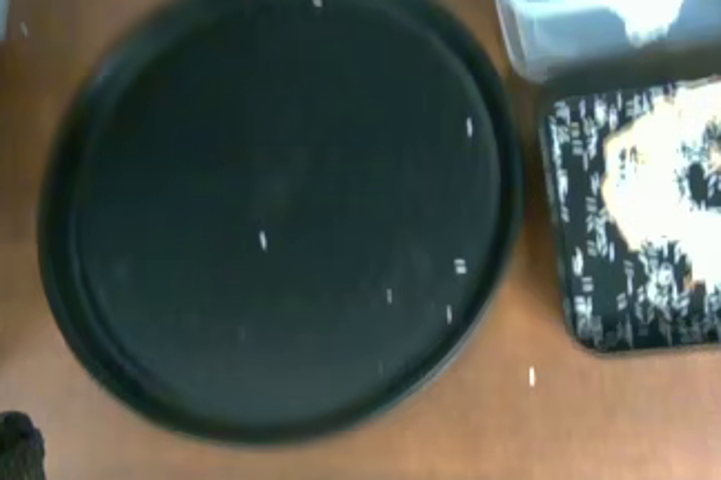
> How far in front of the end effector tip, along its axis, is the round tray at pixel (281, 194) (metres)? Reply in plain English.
The remaining forward travel before the fingers are even with the round tray at pixel (281, 194) is 0.407 metres.
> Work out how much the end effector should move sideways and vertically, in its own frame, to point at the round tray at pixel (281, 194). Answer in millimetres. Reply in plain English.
The alignment correction needed for the round tray at pixel (281, 194) in the tool frame is 76 millimetres left and 151 millimetres down.
